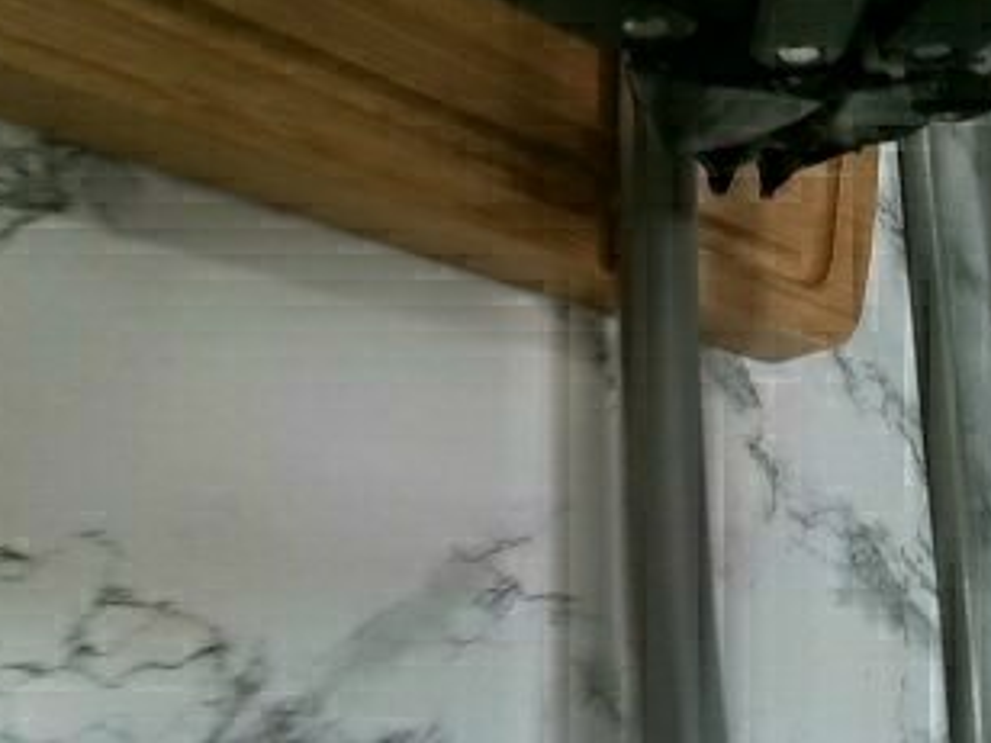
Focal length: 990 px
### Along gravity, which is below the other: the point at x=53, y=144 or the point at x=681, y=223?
the point at x=53, y=144

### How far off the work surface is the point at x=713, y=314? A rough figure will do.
~16 millimetres

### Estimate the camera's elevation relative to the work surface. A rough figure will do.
~176 millimetres

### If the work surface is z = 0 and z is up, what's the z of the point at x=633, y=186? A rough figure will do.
~29 millimetres

